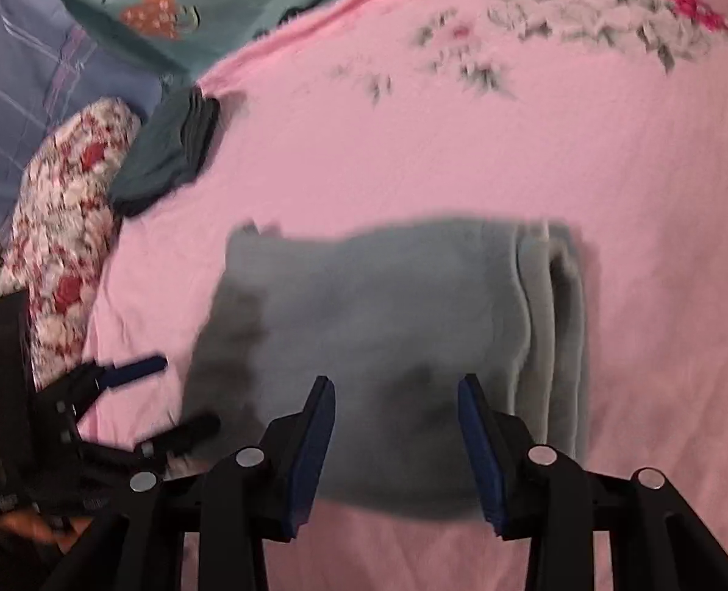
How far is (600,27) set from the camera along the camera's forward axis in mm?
206

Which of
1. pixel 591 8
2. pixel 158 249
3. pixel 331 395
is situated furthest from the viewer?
pixel 158 249

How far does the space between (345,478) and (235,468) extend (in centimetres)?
11.2

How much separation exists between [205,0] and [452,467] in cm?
70.8

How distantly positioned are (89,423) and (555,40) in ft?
2.232

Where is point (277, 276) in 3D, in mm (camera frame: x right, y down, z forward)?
(-59, -13, 251)

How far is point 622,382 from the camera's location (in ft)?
0.422

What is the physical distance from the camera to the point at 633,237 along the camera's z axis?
0.150 metres

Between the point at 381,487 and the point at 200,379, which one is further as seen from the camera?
the point at 200,379

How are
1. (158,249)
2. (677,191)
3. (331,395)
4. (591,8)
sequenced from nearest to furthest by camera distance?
(331,395), (677,191), (591,8), (158,249)

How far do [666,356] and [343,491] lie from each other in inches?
6.53

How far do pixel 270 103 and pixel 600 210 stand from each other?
40.4 centimetres

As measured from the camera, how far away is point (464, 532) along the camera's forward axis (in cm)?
13.7

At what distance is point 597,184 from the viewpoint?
171 millimetres

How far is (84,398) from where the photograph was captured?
19.8 centimetres

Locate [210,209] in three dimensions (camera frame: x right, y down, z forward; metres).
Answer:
(-0.175, -0.096, 0.393)

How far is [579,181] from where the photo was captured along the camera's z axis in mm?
179

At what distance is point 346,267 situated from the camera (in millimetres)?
219

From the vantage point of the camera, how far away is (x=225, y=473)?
0.237ft

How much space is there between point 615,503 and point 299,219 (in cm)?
27.9

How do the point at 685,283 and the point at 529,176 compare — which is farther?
the point at 529,176

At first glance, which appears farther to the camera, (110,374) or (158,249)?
(158,249)

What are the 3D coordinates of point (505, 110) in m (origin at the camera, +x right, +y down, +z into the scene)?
(0.096, -0.130, 0.226)
